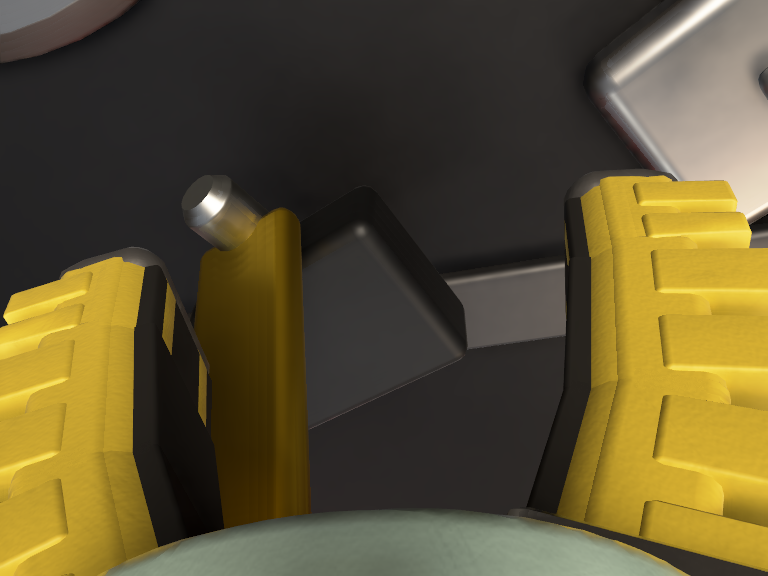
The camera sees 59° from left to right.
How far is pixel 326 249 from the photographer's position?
7.52 inches

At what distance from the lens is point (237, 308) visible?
17.6 centimetres

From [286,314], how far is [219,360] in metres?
0.021

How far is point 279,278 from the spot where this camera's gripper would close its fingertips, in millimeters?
60

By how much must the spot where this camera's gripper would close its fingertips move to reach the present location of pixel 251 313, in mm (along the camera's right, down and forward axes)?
(-31, 2, 53)

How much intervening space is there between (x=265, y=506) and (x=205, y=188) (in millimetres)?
90

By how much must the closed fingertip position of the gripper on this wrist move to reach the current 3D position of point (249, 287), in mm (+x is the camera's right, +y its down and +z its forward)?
(-33, -5, 59)

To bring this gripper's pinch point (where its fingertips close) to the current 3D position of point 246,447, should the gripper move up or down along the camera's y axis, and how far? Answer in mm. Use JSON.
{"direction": "down", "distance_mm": 30}

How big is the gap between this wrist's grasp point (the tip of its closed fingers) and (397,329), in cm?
8.8

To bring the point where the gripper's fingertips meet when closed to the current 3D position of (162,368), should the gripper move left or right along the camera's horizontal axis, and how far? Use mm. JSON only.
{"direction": "left", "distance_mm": 30}

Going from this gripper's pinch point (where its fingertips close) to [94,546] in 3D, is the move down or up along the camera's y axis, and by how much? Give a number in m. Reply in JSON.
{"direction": "down", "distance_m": 0.021}

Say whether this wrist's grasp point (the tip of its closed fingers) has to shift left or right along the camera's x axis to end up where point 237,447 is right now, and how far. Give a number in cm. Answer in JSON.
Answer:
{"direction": "left", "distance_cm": 3.0}

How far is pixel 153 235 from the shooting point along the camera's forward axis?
0.270 meters

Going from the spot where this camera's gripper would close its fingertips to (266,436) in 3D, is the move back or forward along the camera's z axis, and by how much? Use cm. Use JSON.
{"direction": "forward", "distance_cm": 2.7}

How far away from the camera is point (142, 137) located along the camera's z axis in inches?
9.65

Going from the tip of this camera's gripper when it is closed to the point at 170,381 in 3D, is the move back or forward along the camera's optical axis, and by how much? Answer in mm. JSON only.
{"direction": "back", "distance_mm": 19}

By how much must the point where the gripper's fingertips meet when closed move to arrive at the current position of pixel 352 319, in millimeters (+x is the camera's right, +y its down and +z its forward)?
(-8, 5, 86)

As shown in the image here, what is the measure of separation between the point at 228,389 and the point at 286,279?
0.031m

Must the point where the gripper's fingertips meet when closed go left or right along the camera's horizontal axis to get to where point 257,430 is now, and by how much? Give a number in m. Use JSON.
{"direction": "left", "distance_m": 0.025}

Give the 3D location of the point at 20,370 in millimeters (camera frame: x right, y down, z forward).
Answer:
(-50, 11, 93)
